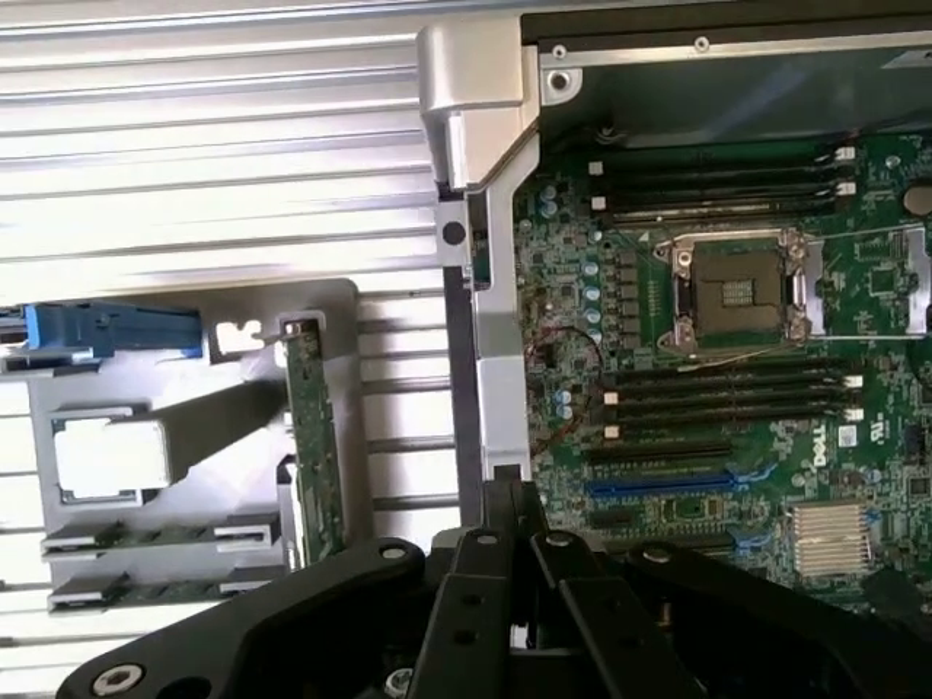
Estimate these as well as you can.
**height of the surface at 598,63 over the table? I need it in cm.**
16.8

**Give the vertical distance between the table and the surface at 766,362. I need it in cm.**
2.0

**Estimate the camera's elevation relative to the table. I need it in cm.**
37.6

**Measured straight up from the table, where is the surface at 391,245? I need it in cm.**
0.0

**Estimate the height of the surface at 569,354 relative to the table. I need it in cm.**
1.8

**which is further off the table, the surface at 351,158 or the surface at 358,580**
surface at 358,580

